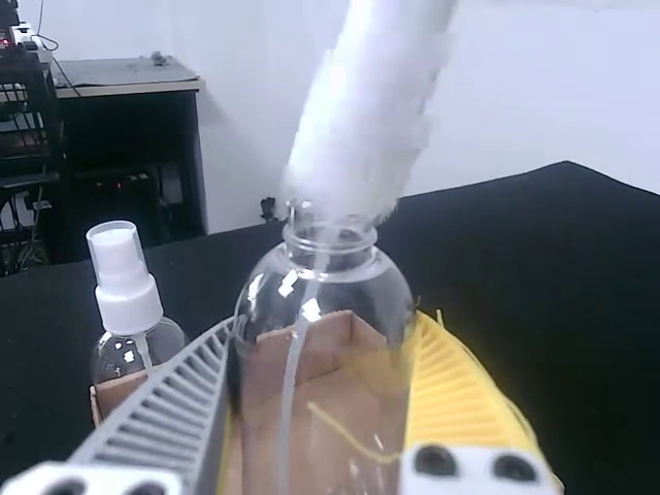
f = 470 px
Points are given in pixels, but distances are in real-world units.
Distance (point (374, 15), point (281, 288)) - 0.056 metres.
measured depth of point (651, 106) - 0.689 metres.
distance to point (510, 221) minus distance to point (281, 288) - 0.492 metres.
